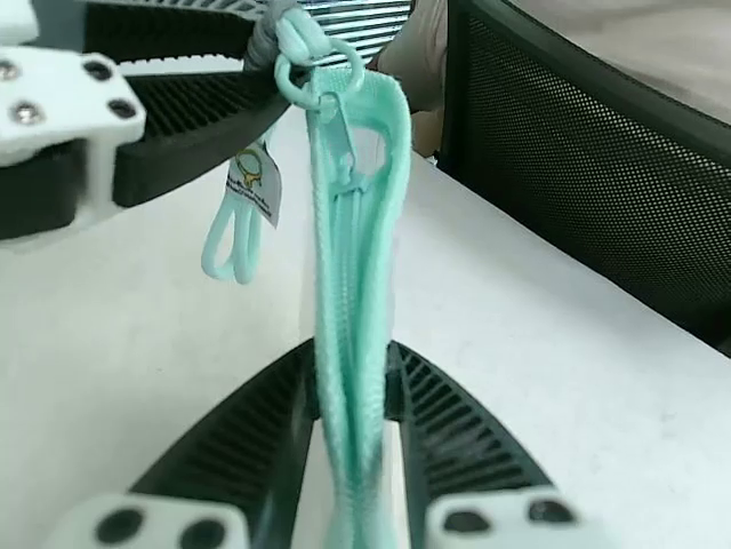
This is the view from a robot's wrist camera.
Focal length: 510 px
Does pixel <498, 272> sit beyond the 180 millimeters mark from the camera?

yes

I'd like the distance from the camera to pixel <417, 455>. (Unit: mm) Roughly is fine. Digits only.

92

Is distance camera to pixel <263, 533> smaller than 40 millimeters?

no

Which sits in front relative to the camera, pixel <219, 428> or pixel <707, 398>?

pixel <219, 428>

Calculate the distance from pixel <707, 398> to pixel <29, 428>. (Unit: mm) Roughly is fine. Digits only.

411

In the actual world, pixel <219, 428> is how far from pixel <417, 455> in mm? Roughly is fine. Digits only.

37

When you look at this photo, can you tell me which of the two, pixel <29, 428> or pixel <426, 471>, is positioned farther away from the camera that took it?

pixel <29, 428>

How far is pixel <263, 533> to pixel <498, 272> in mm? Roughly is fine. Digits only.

327

